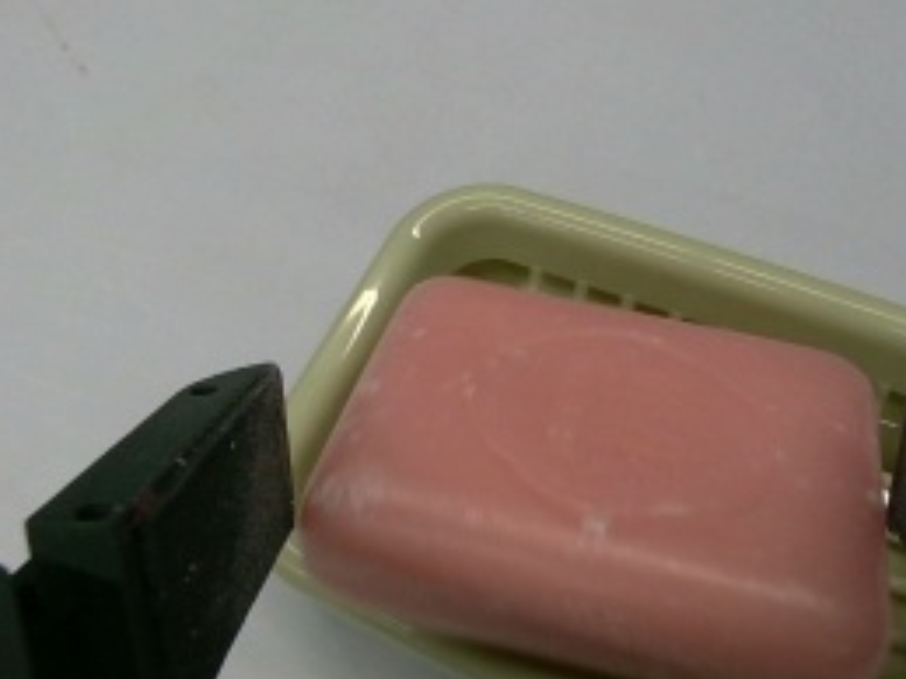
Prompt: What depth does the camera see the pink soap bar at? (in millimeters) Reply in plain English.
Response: Seen from the camera, the pink soap bar lies at a depth of 108 millimetres.

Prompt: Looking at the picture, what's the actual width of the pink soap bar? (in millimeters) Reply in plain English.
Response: The true width of the pink soap bar is 72 millimetres.

